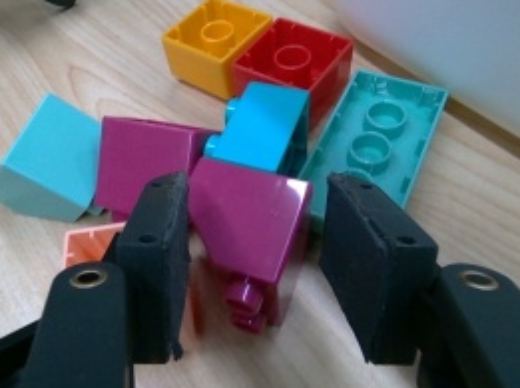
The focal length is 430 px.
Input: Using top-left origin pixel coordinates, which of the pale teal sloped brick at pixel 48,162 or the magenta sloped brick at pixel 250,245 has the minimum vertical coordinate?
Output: the pale teal sloped brick
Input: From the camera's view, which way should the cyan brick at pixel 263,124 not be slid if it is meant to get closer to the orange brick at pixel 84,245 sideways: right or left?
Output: right
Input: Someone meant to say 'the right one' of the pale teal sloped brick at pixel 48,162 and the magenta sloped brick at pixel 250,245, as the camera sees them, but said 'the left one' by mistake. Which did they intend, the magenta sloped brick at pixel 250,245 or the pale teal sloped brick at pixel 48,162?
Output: the magenta sloped brick
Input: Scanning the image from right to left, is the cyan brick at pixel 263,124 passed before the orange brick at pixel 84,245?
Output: yes
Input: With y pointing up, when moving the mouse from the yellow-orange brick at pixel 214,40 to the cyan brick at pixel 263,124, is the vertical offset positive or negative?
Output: negative
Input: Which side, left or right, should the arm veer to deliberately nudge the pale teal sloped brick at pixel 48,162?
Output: left
